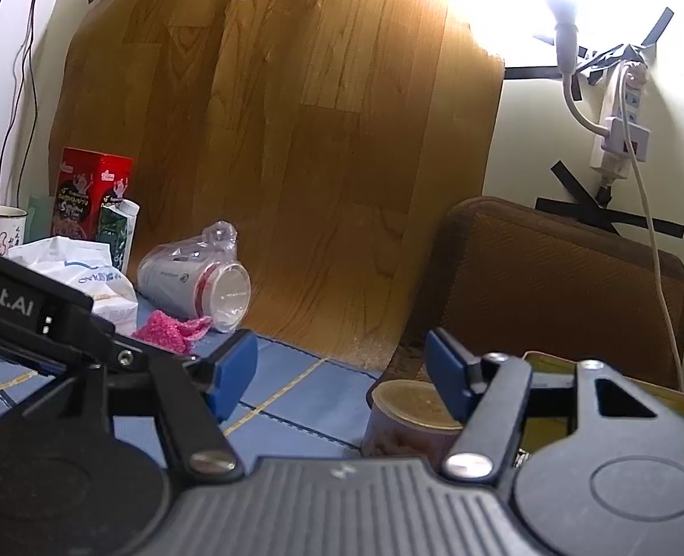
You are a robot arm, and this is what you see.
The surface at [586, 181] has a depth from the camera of 49.3cm.
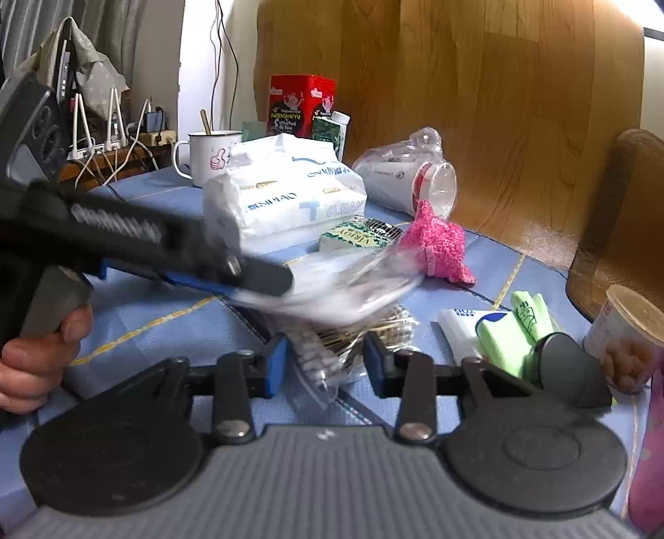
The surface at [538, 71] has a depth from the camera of 29.7cm.
